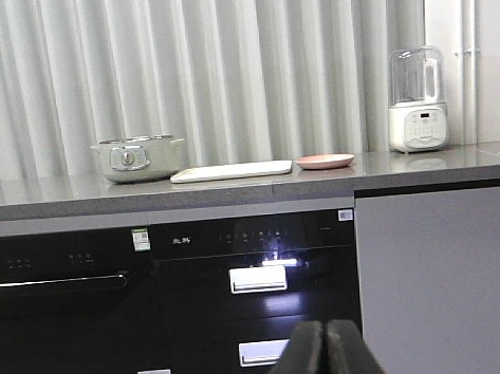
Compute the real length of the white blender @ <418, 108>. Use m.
approx. 0.36 m
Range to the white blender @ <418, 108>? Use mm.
approx. 1826 mm
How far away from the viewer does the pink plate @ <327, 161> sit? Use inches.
approx. 64 in
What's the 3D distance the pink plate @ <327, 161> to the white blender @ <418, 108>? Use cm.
approx. 42 cm
